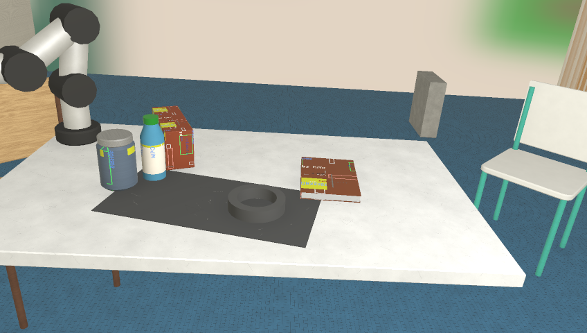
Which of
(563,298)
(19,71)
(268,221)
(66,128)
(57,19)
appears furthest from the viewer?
(563,298)

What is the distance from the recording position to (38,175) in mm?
963

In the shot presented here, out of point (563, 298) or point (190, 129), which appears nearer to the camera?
point (190, 129)

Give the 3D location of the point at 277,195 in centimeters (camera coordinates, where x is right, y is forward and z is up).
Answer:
(-3.1, 89.3, -5.6)

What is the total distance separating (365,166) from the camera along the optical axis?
1.107 metres

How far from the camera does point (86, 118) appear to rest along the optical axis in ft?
3.681

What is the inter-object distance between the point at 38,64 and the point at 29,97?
1.115m

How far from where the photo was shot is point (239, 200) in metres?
0.906

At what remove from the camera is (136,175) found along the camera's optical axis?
3.064 feet

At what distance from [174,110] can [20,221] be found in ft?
1.400

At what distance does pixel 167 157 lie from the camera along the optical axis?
100.5 cm

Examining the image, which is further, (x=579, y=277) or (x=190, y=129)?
(x=579, y=277)

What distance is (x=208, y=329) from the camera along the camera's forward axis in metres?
1.863

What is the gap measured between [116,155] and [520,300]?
77.95 inches

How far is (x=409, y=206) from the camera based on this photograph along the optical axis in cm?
94.2

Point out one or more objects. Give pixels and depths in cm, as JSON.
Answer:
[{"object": "book", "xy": [329, 180], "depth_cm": 99.0}, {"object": "bottle", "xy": [152, 149], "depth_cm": 94.0}, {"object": "jar", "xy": [116, 159], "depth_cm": 88.6}, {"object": "box", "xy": [176, 137], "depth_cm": 99.5}]

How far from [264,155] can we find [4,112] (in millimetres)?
1317

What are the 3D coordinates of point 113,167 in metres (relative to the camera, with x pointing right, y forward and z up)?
(-0.344, 0.891, -0.002)
